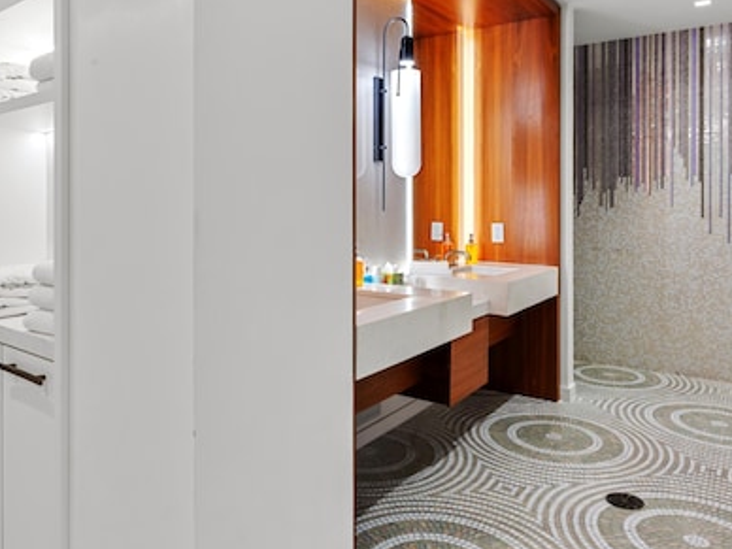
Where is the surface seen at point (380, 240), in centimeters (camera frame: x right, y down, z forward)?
(7, -18, 328)

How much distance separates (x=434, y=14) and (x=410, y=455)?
2.29 meters

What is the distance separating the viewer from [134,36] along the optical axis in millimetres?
1313

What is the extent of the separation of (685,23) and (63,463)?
408cm

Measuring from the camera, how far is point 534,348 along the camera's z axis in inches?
146

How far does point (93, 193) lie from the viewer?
4.75ft

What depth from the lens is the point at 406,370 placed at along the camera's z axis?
2.43 m

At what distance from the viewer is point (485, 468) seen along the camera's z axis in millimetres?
2793

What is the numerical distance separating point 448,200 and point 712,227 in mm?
1762

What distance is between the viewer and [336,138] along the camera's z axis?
5.23ft

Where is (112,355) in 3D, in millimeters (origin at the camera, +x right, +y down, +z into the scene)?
(-572, 181, 1420)

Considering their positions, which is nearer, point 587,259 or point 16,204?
point 16,204

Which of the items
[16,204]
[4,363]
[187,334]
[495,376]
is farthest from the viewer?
[495,376]

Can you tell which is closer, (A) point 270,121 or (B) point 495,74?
(A) point 270,121

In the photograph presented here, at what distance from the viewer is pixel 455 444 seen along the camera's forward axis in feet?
10.1

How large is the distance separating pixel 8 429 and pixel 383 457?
5.35 ft

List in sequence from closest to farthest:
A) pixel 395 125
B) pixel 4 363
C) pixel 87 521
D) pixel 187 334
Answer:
pixel 187 334 < pixel 87 521 < pixel 4 363 < pixel 395 125

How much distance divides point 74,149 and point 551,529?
1969mm

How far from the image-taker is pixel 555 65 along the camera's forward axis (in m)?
3.51

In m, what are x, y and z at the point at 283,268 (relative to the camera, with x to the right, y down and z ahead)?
(-0.19, -0.01, 1.44)

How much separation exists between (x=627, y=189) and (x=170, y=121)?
12.3 ft

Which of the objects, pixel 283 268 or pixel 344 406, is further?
pixel 344 406

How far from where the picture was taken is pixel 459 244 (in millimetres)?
3778
